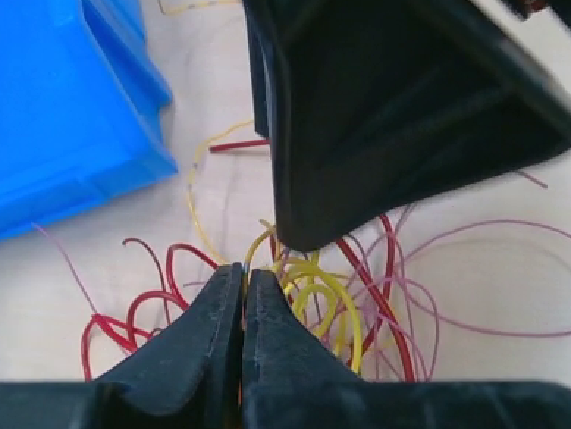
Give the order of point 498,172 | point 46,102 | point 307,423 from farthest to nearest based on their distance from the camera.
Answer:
1. point 46,102
2. point 498,172
3. point 307,423

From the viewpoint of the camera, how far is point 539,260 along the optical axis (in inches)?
10.51

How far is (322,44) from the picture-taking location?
98 millimetres

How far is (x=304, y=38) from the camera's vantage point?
0.094 meters

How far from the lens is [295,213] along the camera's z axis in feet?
0.440

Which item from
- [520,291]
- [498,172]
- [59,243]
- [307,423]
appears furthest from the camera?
[59,243]

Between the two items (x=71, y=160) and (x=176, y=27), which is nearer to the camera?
(x=71, y=160)

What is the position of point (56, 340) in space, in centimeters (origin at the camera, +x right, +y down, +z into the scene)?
(-12.5, 6.9, 30.9)

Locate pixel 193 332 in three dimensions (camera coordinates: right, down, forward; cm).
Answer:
(-1.6, 2.0, 9.8)

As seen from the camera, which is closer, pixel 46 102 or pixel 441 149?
pixel 441 149

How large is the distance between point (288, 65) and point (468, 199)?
209 mm

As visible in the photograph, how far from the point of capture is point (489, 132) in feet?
0.368

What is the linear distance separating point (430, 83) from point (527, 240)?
18.9 cm

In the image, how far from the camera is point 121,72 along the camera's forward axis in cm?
28.8

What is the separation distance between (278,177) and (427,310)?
17.0 cm

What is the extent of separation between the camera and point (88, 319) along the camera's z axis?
0.309m

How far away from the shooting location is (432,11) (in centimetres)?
8.4

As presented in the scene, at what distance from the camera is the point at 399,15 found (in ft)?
0.313

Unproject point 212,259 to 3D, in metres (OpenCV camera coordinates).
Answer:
(-0.039, 0.024, 0.305)

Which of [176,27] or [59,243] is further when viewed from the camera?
[176,27]

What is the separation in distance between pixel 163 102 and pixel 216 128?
3.7 centimetres

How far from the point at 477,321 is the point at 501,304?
0.043ft

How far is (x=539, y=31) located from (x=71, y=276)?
0.287 metres
